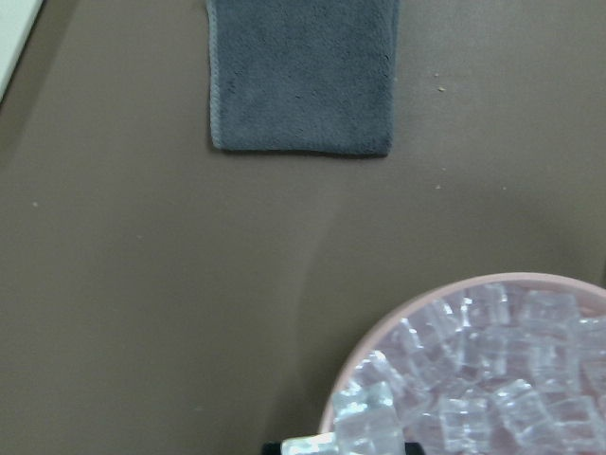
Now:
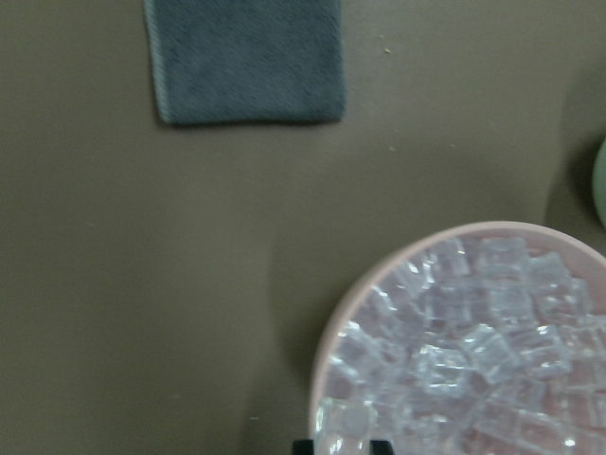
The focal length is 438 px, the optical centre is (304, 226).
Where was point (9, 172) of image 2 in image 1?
[79, 183]
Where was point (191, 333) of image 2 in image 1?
[221, 349]
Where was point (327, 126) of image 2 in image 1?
[372, 161]
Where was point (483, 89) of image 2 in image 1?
[543, 132]
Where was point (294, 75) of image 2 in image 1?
[342, 110]
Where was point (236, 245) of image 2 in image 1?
[271, 269]
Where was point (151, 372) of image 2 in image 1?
[181, 382]
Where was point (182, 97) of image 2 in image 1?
[234, 126]
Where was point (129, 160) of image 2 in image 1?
[181, 181]
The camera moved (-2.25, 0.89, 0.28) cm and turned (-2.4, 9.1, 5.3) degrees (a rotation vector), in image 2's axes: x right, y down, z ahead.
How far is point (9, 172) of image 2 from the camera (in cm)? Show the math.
In image 1: (79, 183)
Lens distortion: small
With the camera's turn undone = (79, 183) rotated by (2.4, -9.1, -5.3) degrees = (-23, 186)
Parallax in x = -23 - 9 = -32 px
Pixels from centre = -23 - 304 = -327 px
Depth = (focal length * move right - pixels from centre * move ahead) / parallax = (438 * (-2.25) - (-327) * 0.28) / (-32) = (-985.5 - (-91.56)) / (-32) = -893.94 / (-32) = 27.9 cm
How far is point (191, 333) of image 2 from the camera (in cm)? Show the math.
In image 1: (221, 349)
Lens distortion: small
With the camera's turn undone = (221, 349) rotated by (2.4, -9.1, -5.3) degrees = (159, 345)
Parallax in x = 159 - 191 = -32 px
Pixels from centre = 159 - 304 = -145 px
Depth = (focal length * move right - pixels from centre * move ahead) / parallax = (438 * (-2.25) - (-145) * 0.28) / (-32) = (-985.5 - (-40.6)) / (-32) = -944.9 / (-32) = 29.5 cm
